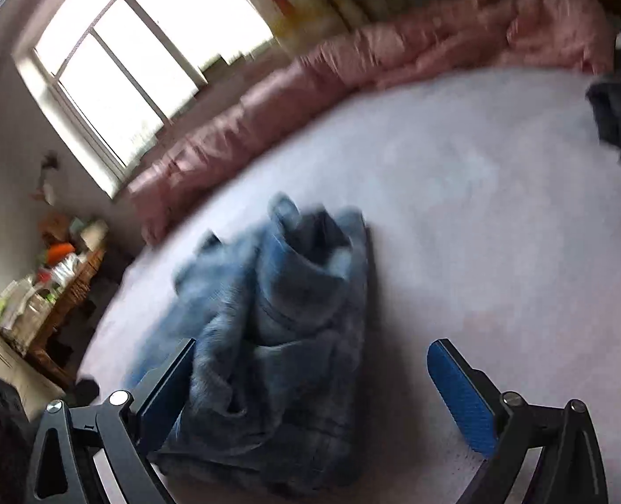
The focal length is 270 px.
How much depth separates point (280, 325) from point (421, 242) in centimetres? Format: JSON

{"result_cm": 7.9}

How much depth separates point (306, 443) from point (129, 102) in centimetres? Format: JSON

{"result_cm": 97.5}

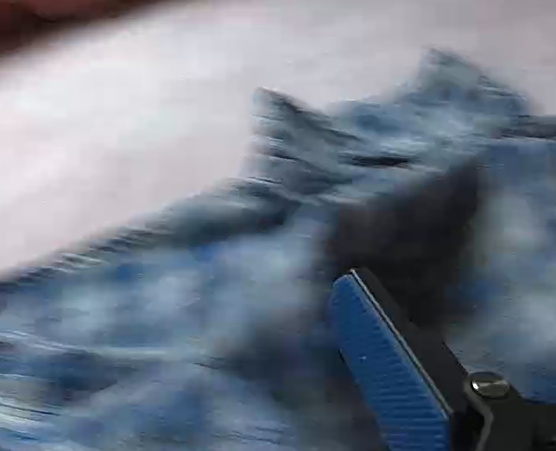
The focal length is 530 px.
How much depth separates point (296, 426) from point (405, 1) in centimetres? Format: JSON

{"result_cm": 41.4}

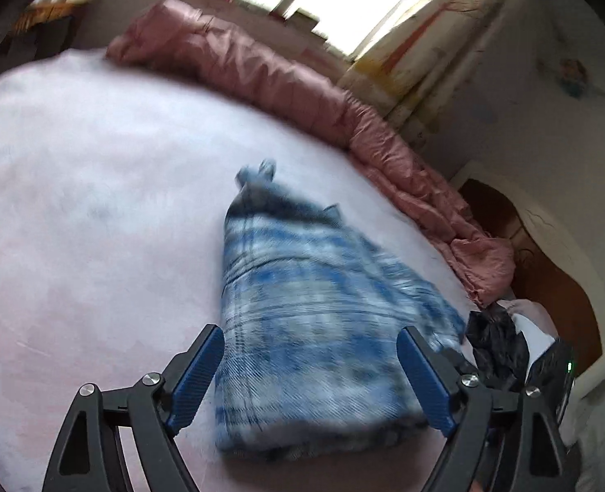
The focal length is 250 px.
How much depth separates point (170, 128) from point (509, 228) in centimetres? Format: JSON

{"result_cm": 66.3}

